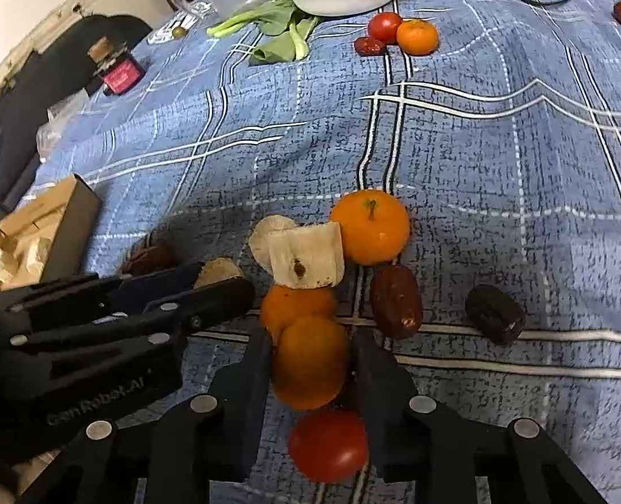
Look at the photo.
pixel of the red tomato: (329, 444)
the spot at (443, 241) depth from viewpoint: 6.0 inches
